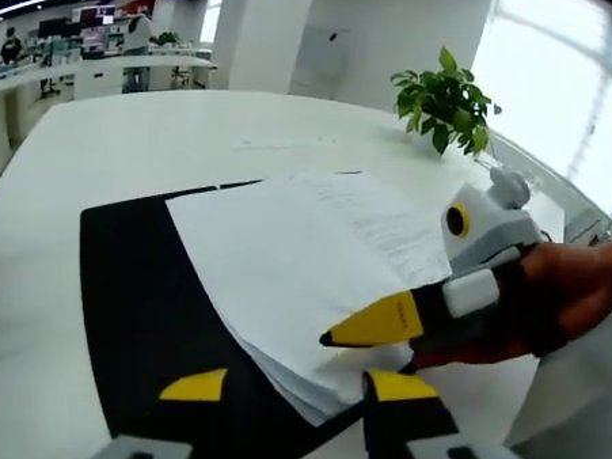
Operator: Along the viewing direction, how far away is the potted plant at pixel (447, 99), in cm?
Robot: ~80 centimetres
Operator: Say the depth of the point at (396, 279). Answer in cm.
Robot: ~30 centimetres
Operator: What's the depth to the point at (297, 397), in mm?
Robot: ~173 millimetres
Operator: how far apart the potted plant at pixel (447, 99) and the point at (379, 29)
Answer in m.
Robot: ~2.43 metres
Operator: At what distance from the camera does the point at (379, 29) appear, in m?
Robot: ~2.47 metres
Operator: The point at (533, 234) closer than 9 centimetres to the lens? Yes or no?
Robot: no
